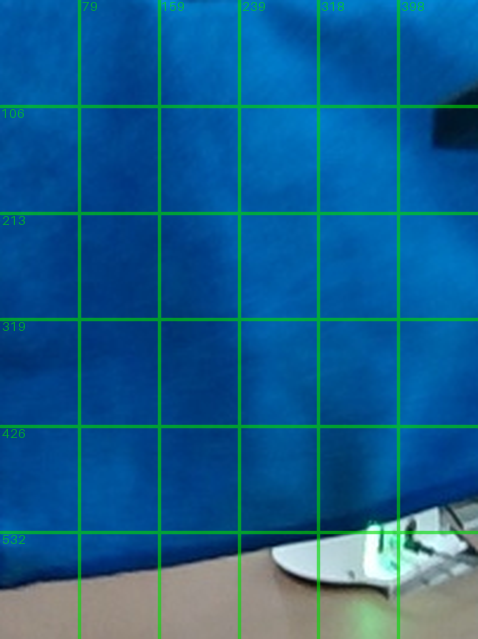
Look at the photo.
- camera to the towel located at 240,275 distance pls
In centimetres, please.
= 25.8
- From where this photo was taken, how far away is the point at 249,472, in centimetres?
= 25.8
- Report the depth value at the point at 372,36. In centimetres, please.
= 26.9
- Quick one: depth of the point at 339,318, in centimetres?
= 26.4
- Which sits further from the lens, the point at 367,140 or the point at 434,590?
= point at 434,590
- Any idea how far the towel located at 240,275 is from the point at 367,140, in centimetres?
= 5.4
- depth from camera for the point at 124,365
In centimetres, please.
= 25.3
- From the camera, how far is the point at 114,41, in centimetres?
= 25.0
